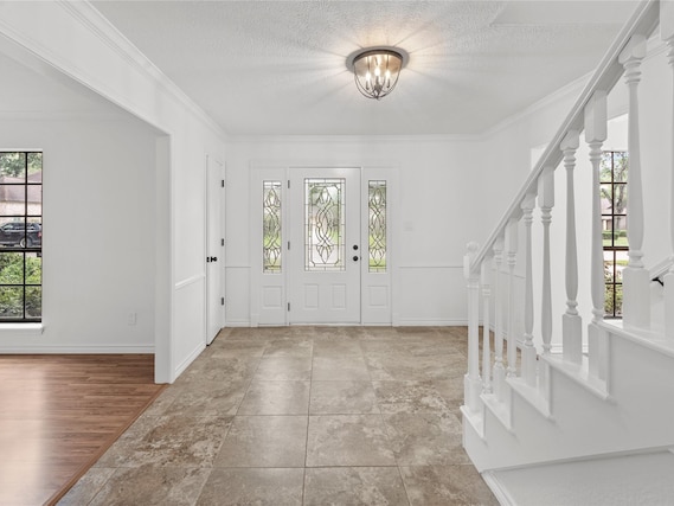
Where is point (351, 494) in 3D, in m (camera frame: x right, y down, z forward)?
(0.07, 1.17, 1.90)

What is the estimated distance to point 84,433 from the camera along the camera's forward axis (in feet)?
8.03

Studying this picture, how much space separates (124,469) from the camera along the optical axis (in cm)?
207

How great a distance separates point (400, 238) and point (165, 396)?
334cm

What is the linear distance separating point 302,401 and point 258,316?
2.34 m

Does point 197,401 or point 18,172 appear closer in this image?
point 197,401

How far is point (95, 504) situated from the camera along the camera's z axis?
181 cm

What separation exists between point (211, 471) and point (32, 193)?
3723mm

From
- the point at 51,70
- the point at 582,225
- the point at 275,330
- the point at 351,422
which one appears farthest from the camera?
the point at 275,330

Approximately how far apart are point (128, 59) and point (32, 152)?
7.63ft

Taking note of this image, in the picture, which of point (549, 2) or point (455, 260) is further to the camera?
point (455, 260)

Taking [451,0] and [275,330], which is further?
[275,330]

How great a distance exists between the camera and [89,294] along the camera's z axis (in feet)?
13.2

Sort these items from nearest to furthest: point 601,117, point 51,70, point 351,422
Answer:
point 601,117
point 51,70
point 351,422

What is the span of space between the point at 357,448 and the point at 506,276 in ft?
9.37

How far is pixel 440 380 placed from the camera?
3321mm

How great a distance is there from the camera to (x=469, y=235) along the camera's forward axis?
205 inches

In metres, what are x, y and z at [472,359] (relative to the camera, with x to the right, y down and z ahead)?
(0.76, 0.60, 2.22)

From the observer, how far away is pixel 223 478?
200 cm

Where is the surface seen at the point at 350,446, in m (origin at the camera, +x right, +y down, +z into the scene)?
(0.08, 1.14, 2.31)

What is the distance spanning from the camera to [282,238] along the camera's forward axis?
5.09 meters

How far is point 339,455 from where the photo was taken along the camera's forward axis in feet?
7.27

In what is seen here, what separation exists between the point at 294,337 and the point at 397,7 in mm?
3509
